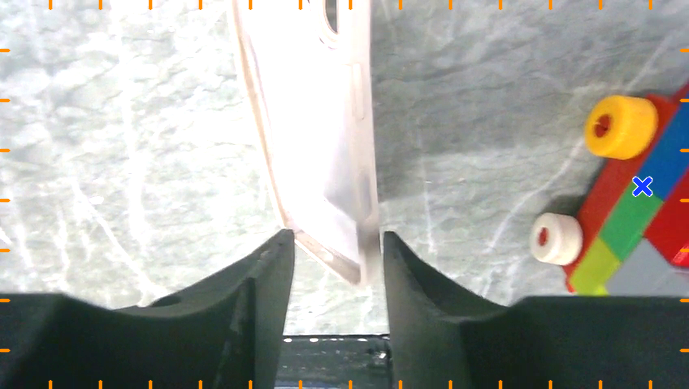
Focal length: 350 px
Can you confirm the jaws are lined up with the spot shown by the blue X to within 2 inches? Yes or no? no
